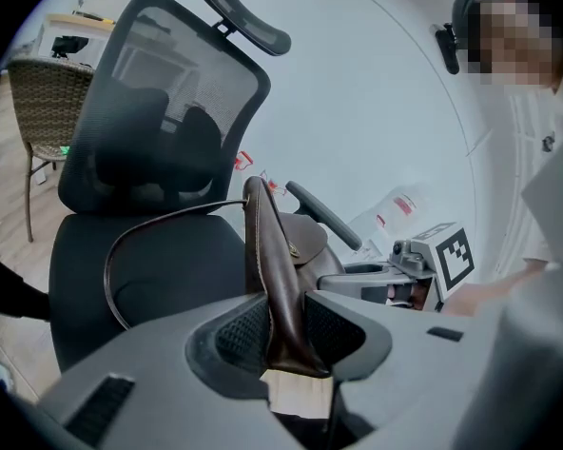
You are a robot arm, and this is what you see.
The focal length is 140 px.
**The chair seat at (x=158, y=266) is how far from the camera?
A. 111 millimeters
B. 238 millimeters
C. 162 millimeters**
B. 238 millimeters

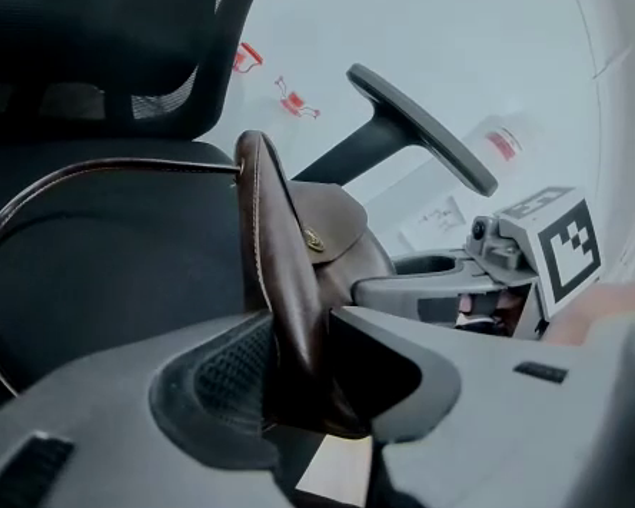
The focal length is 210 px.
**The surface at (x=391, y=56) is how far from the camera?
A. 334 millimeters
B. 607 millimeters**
B. 607 millimeters

